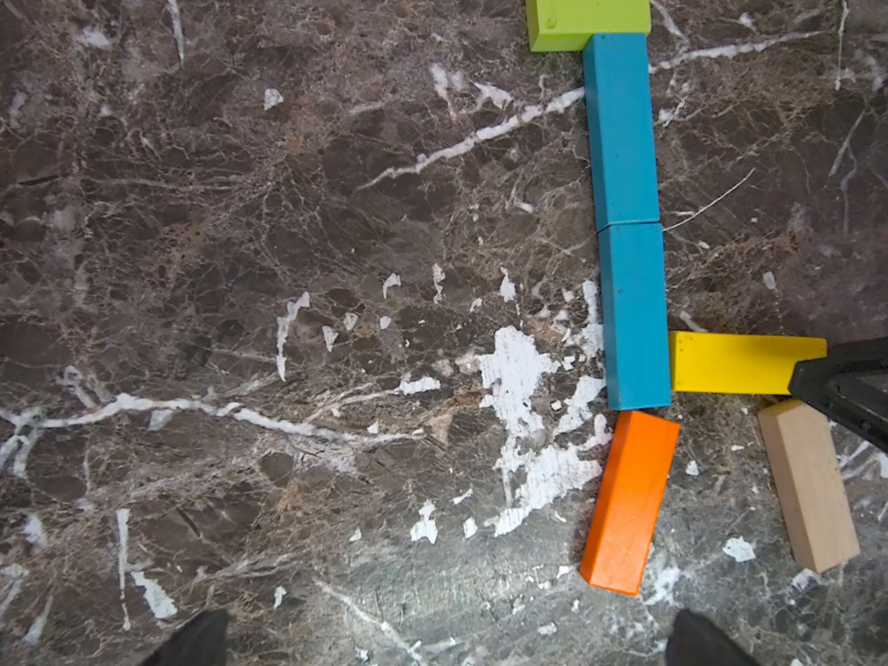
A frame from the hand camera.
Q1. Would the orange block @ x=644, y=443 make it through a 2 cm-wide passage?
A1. no

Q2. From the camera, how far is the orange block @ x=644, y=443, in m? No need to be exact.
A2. Around 0.25 m.

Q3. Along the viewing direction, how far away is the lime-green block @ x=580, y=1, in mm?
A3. 231 mm.

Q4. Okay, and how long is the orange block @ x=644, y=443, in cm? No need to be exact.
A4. Estimated 9 cm.

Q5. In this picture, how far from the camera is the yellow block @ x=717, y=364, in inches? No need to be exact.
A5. Looks like 10 in.

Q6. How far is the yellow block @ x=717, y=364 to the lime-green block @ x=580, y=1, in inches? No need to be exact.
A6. That's roughly 7 in.

